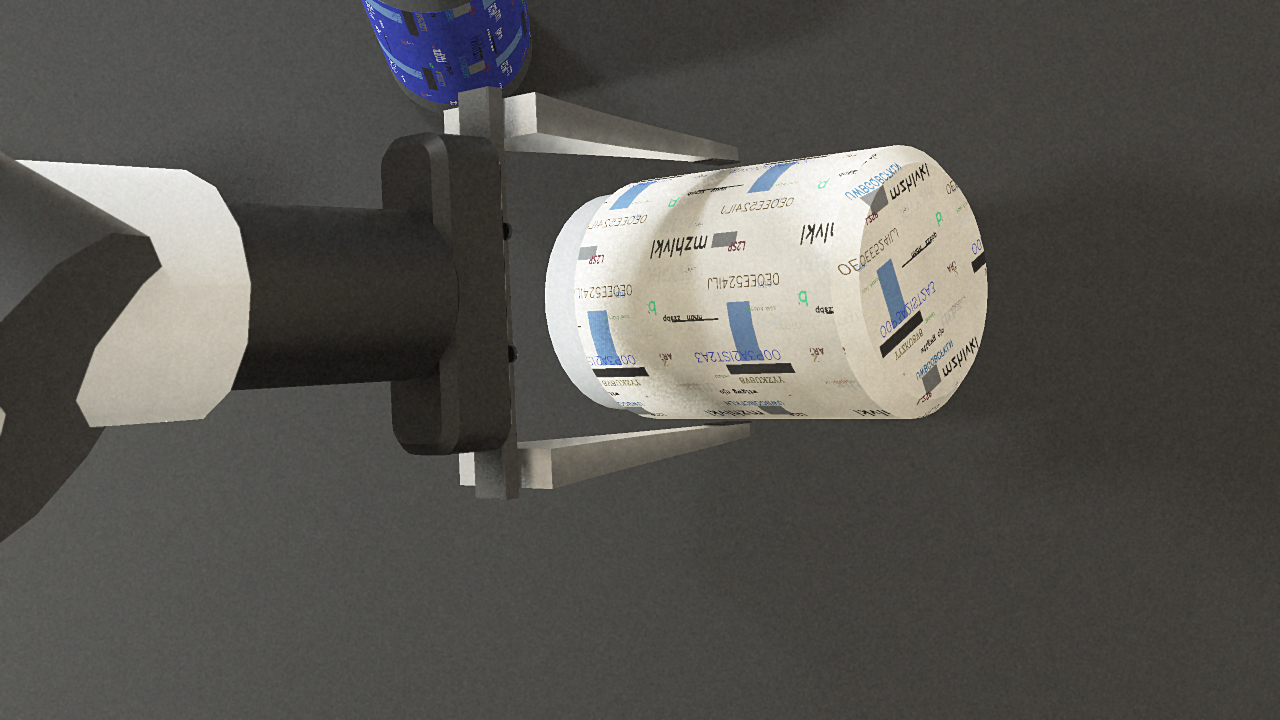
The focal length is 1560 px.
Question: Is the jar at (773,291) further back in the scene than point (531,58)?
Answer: No

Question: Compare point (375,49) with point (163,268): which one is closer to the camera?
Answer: point (163,268)

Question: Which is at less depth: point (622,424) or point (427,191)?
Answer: point (427,191)

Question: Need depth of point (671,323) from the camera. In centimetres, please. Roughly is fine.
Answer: 51

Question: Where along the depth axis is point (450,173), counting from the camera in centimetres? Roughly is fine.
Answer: 41

